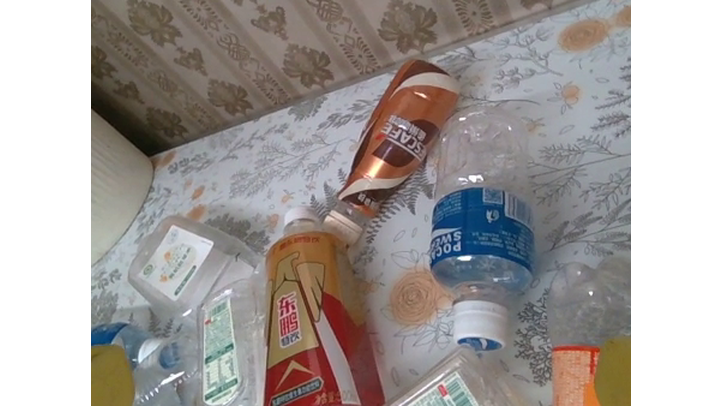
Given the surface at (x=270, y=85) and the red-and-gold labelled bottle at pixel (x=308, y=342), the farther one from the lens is the surface at (x=270, y=85).
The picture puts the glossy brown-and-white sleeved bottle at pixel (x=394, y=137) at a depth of 377 mm.
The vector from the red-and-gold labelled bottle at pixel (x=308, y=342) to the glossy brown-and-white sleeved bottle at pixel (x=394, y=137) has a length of 174 mm.
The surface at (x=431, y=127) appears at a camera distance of 386 mm.
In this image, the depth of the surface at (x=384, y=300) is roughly 359 mm.
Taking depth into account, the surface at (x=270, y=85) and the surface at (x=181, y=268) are 292 mm apart.
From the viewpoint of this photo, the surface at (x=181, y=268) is 430 mm away.
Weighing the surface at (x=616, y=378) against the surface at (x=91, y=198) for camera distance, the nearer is the surface at (x=616, y=378).
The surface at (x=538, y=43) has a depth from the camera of 420 mm.
